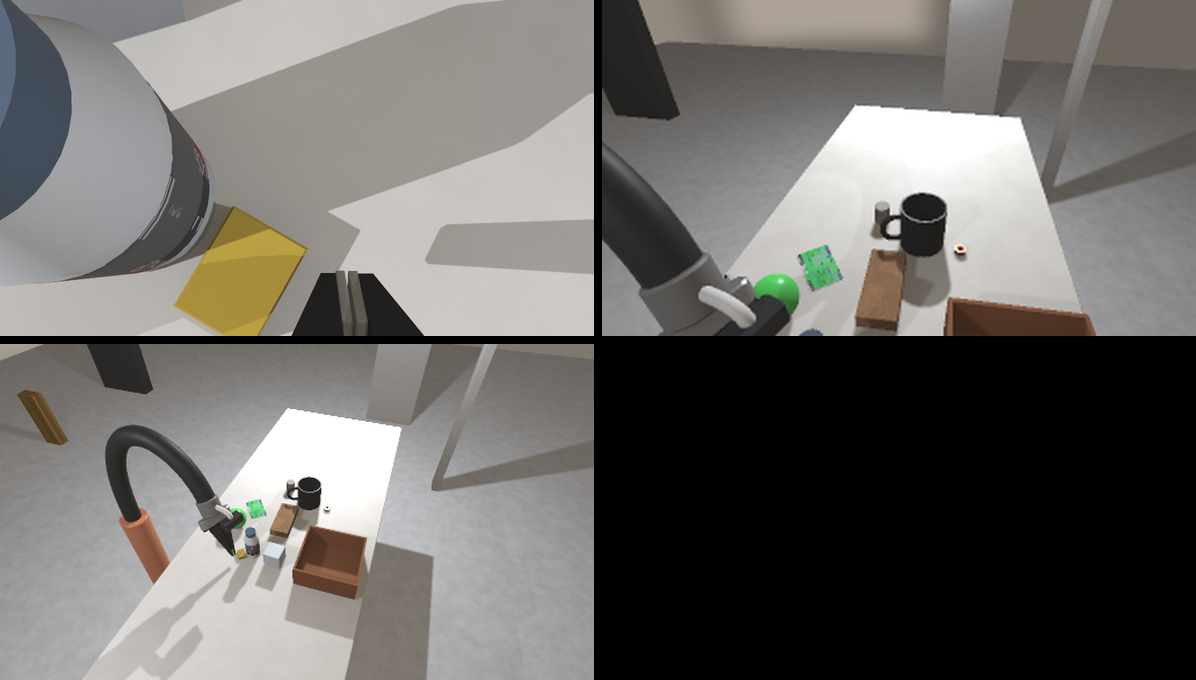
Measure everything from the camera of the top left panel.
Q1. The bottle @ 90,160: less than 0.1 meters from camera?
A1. Yes

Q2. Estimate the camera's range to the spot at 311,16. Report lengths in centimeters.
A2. 15.7

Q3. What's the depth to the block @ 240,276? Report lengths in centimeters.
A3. 13.2

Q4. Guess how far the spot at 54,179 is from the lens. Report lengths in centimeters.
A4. 6.2

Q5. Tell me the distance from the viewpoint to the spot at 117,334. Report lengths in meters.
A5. 0.140

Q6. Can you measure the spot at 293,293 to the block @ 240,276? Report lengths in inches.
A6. 0.7

